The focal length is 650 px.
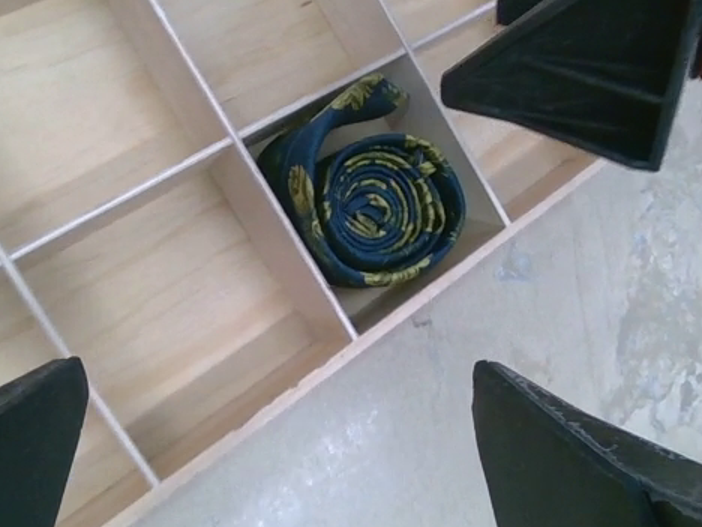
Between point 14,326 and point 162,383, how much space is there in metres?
0.072

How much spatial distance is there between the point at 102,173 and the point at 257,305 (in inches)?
3.95

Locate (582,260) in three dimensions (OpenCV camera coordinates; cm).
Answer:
(15.3, -0.2, 44.0)

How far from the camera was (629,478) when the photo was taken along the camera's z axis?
0.272ft

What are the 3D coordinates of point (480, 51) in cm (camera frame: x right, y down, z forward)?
(4.4, -7.3, 22.5)

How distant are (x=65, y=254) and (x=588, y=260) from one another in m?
0.327

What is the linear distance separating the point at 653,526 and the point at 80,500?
27.3 cm

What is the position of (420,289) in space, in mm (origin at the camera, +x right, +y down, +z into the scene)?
(34, 13, 329)

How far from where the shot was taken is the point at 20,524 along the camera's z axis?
4.29 inches

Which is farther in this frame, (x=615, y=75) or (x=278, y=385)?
(x=278, y=385)

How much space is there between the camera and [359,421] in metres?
0.353

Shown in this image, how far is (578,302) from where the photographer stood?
434mm

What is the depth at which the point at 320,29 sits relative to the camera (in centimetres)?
36.9

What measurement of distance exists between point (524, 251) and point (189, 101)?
230mm

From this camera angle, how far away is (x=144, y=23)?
29.4cm

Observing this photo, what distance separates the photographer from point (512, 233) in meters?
0.352

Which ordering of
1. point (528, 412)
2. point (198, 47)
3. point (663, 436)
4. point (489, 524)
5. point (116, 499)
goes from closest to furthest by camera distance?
1. point (528, 412)
2. point (116, 499)
3. point (198, 47)
4. point (489, 524)
5. point (663, 436)

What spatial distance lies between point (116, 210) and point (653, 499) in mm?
252

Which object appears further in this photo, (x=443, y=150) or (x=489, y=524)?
(x=489, y=524)

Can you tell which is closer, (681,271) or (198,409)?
(198,409)

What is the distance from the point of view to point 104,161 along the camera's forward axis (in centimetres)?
30.6

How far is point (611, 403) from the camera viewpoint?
436mm

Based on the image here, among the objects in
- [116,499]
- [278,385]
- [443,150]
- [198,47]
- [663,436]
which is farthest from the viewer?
[663,436]
